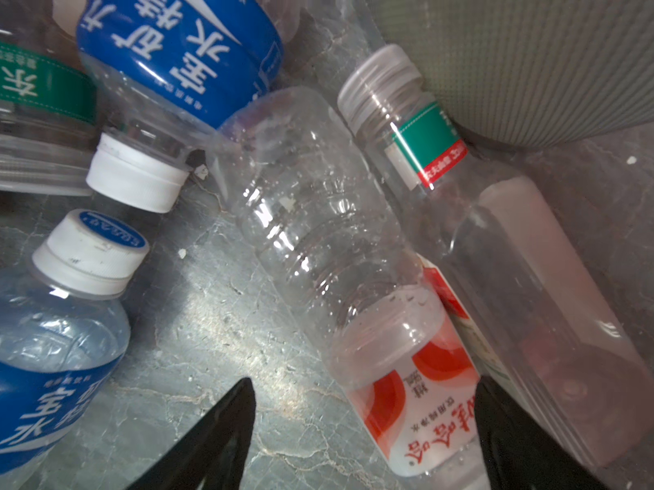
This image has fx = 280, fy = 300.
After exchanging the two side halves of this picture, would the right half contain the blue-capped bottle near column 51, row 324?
yes
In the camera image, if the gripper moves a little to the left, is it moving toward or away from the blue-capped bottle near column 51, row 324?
toward
